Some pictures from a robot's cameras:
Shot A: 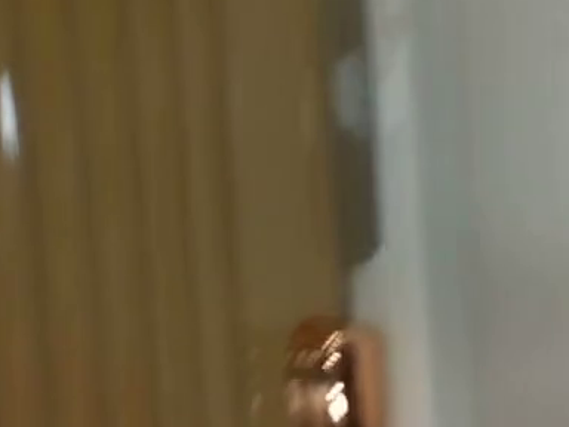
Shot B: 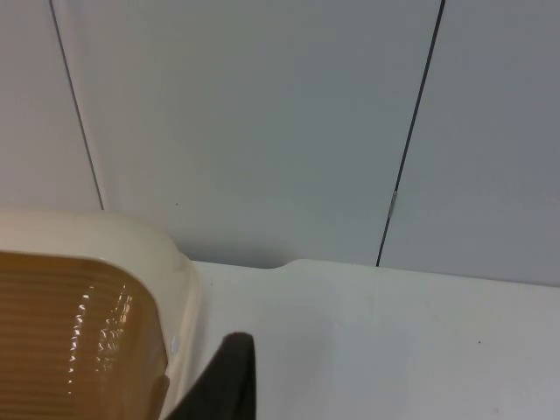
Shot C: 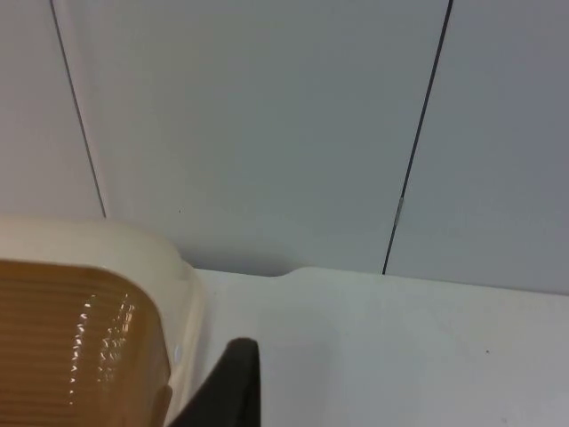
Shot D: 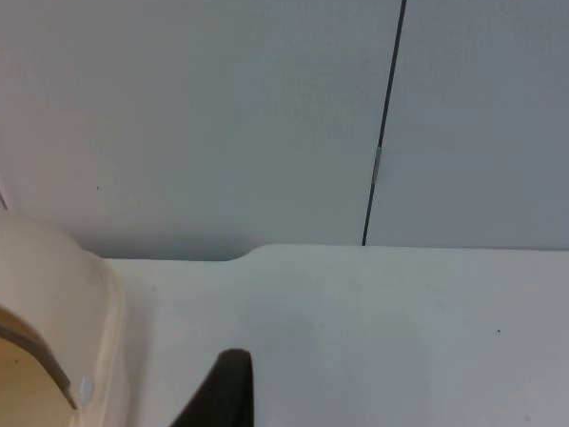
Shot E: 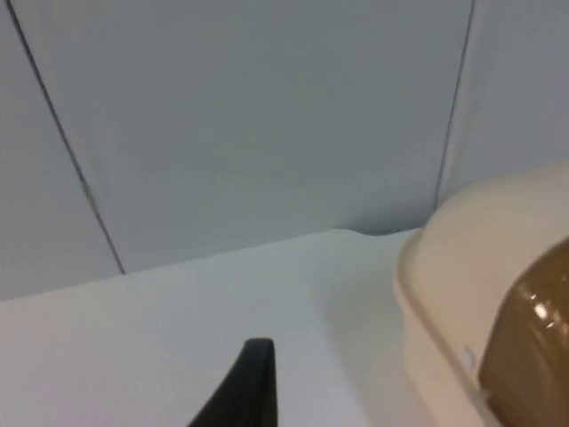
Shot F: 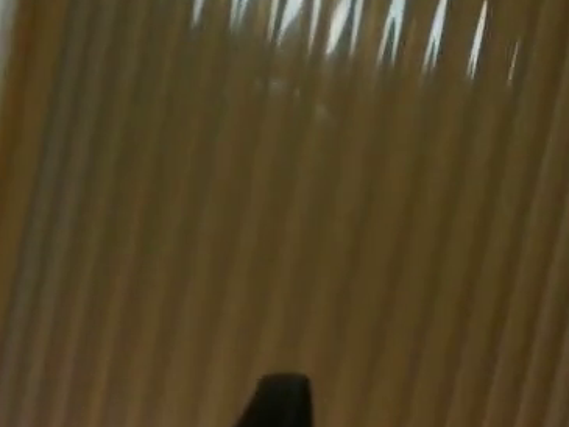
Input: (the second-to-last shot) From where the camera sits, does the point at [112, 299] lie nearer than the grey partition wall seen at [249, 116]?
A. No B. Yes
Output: A. No
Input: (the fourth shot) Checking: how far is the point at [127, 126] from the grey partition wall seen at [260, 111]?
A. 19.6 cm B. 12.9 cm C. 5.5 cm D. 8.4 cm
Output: B. 12.9 cm
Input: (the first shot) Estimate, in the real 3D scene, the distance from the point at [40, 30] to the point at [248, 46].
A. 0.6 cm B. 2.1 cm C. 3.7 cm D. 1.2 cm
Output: C. 3.7 cm
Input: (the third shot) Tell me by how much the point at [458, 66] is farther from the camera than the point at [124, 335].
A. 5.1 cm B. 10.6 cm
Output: B. 10.6 cm
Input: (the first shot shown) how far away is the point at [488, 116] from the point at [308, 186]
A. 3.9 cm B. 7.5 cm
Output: B. 7.5 cm
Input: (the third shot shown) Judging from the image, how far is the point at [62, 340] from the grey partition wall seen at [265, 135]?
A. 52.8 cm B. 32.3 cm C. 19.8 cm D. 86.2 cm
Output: B. 32.3 cm
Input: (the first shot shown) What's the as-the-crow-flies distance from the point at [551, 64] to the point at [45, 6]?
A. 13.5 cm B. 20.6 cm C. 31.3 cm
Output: A. 13.5 cm
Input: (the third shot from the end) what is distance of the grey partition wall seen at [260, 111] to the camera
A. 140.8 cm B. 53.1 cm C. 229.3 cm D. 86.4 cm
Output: B. 53.1 cm
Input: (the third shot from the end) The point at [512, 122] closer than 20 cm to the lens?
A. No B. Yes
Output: A. No
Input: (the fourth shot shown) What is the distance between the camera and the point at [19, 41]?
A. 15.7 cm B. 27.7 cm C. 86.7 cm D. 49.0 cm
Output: D. 49.0 cm
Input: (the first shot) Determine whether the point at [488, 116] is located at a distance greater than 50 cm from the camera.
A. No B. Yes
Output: A. No
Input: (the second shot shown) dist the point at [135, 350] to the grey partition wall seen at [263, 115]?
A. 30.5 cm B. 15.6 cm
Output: A. 30.5 cm
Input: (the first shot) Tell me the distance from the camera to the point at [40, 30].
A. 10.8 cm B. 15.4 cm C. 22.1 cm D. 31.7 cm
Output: B. 15.4 cm
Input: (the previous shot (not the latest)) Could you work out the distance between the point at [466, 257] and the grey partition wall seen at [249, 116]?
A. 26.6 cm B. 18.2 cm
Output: A. 26.6 cm
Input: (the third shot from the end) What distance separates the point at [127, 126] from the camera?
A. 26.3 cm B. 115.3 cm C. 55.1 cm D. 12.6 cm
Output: C. 55.1 cm
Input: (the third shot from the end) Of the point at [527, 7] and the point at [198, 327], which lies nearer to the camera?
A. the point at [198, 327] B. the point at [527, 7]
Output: B. the point at [527, 7]
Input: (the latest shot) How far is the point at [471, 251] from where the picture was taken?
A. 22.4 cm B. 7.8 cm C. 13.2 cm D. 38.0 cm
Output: A. 22.4 cm
